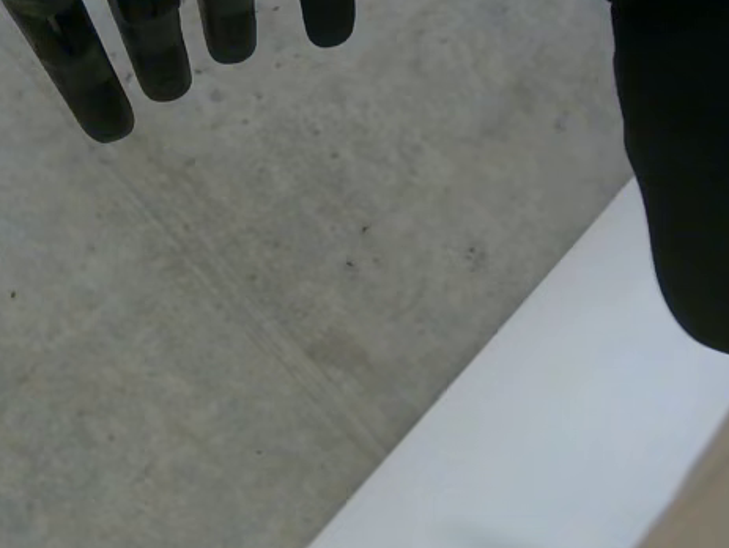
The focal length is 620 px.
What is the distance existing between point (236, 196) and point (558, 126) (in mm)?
383

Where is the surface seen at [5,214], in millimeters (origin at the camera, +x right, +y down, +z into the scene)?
(-290, -48, 489)

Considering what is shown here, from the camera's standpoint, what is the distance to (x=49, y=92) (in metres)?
0.52

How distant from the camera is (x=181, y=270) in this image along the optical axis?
531 millimetres

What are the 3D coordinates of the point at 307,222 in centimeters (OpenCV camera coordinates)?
(-5.3, -4.8, 58.2)

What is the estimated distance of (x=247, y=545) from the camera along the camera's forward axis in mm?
508

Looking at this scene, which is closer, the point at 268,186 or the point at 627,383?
the point at 627,383

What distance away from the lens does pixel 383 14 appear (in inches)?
25.82

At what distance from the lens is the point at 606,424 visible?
368mm

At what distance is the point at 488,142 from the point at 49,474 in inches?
20.60

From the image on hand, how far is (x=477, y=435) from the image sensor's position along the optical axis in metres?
0.48

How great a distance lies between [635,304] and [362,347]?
0.779 ft

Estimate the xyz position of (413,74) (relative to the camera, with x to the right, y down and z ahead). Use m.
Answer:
(0.051, -0.210, 0.654)

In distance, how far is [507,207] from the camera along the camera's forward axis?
0.67 m

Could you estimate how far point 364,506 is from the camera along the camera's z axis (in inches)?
20.20

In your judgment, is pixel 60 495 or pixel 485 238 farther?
pixel 485 238

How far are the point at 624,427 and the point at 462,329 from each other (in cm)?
27.0

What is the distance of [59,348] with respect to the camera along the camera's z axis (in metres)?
0.48

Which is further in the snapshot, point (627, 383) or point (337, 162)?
point (337, 162)

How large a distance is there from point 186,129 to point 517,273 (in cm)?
36.1

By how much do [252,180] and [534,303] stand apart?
300 mm
